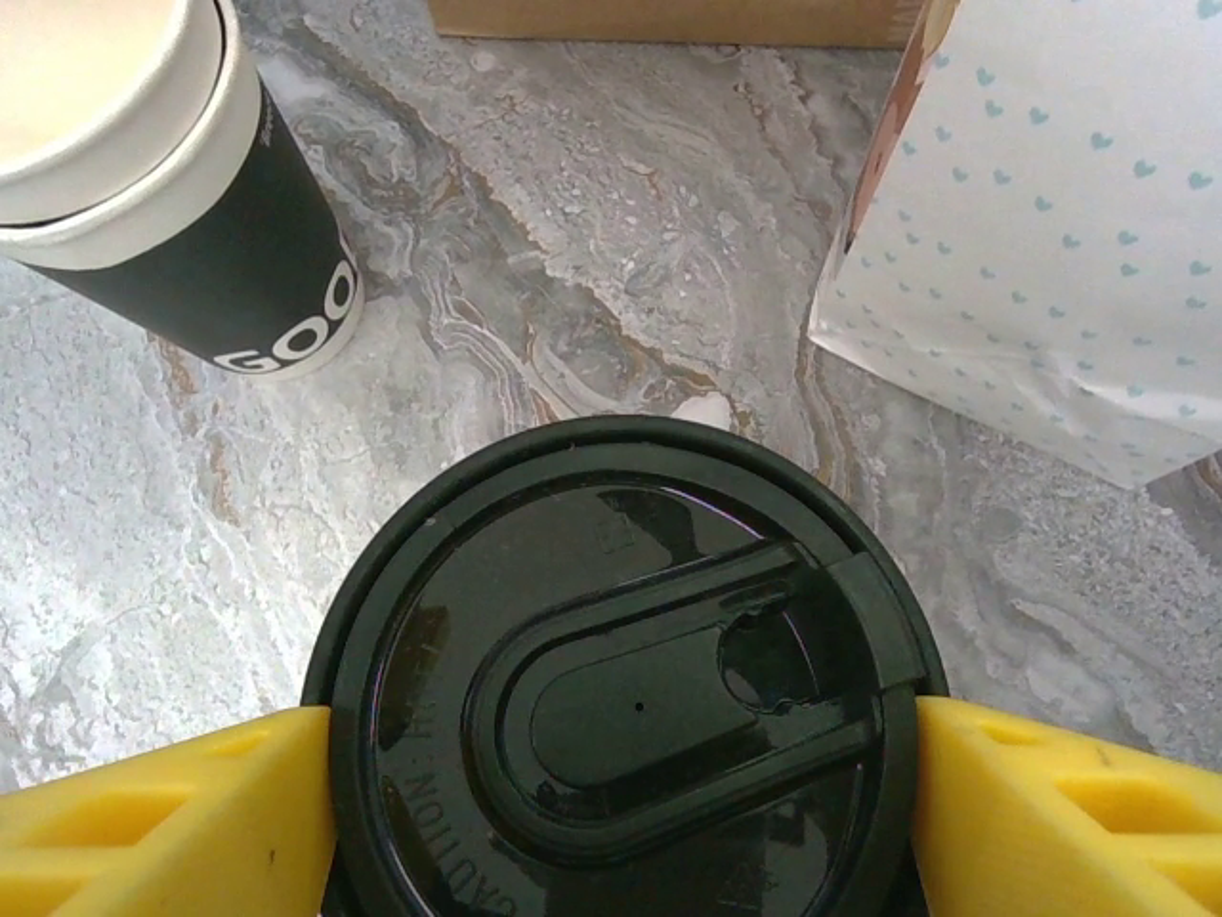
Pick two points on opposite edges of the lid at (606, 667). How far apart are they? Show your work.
True size ≈ 8.1 cm
Opposite edges: (312, 667), (938, 667)
Size in the image = 938 − 312 = 626 px
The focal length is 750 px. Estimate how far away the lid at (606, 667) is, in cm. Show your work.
Depth = focal length × true size / size in the image = 750 × 8.1 / 626 = 9.7 cm
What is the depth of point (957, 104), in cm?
14.3
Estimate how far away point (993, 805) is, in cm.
7.1
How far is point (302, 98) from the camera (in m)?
0.305
